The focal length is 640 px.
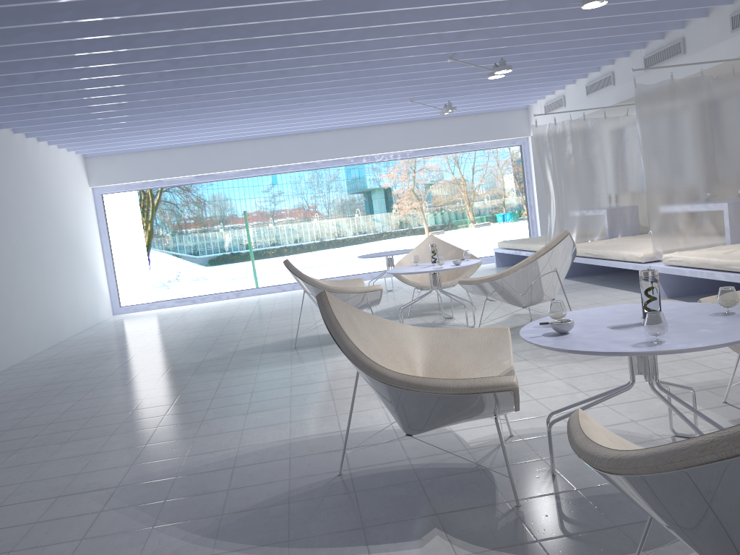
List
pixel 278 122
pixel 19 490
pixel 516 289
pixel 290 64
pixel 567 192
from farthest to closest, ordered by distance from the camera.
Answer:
1. pixel 278 122
2. pixel 567 192
3. pixel 290 64
4. pixel 516 289
5. pixel 19 490

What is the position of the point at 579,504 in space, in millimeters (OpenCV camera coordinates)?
(689, 749, 2112)

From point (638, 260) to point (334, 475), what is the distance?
165 inches

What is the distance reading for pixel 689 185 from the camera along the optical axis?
18.2 ft

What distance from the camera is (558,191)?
7699 mm

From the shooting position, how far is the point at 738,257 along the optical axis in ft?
15.2

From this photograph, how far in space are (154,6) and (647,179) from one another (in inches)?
162

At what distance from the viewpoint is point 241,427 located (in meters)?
3.42

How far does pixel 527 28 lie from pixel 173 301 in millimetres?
6848

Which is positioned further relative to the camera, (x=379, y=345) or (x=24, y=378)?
(x=24, y=378)

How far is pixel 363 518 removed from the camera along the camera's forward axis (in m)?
2.21

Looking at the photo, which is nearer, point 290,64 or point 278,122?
point 290,64

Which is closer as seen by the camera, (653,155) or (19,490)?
(19,490)

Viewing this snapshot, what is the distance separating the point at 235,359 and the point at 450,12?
3.24 m

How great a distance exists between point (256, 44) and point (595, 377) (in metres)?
3.60

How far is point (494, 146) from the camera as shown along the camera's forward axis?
10.6 metres

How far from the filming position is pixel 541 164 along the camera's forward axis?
771 centimetres

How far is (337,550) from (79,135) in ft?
24.3

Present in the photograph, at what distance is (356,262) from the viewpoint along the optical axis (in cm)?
1210

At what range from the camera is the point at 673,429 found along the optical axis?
258 cm

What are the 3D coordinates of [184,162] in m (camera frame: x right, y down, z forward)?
(-2.86, -1.76, 9.87)

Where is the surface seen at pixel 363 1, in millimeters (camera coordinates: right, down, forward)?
(-48, -1945, 4508)

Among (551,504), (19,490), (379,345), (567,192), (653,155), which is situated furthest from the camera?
(567,192)
